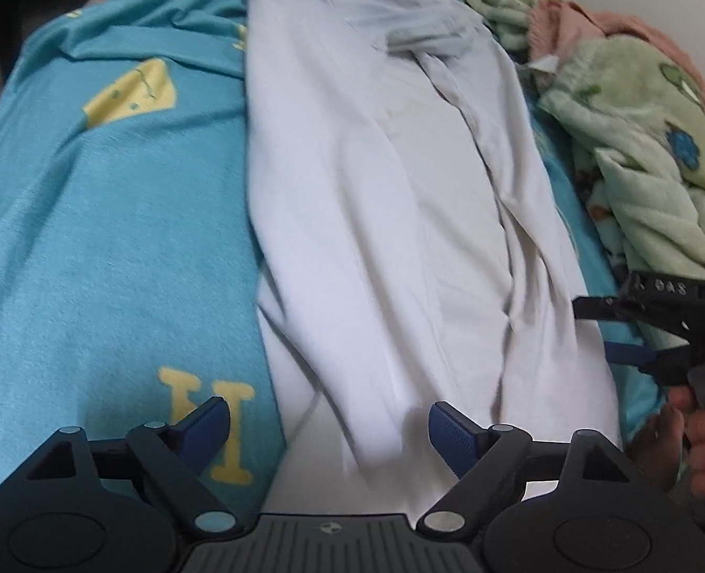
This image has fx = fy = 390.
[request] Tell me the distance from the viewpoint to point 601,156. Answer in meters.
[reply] Estimated at 0.385 m.
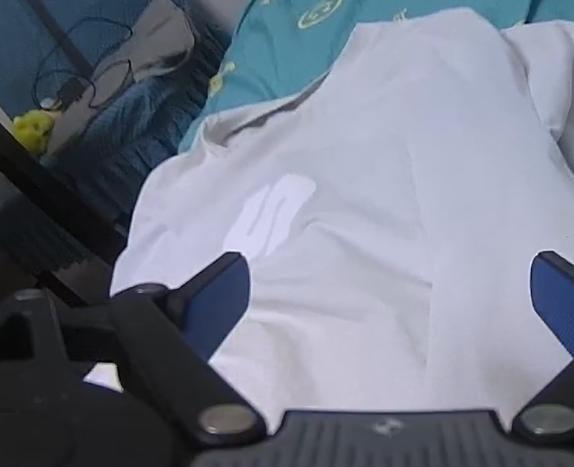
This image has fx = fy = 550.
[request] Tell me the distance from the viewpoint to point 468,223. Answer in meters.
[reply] Estimated at 0.283 m.
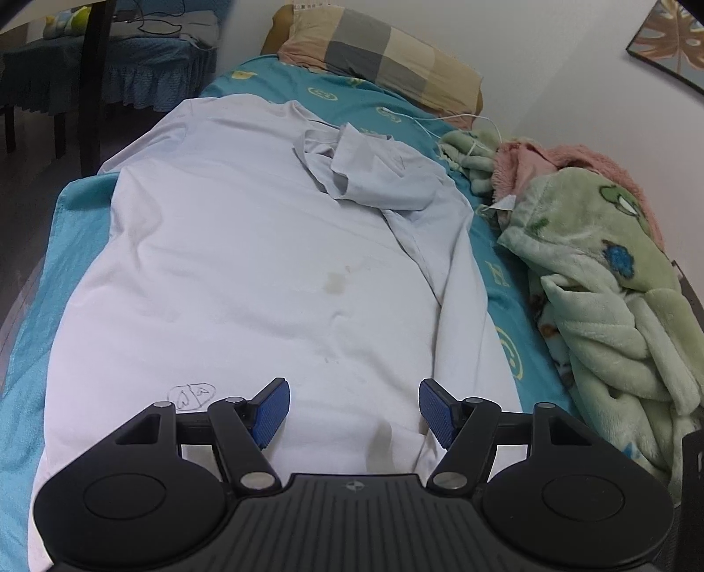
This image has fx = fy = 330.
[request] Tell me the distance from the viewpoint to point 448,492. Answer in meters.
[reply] Estimated at 0.057 m.
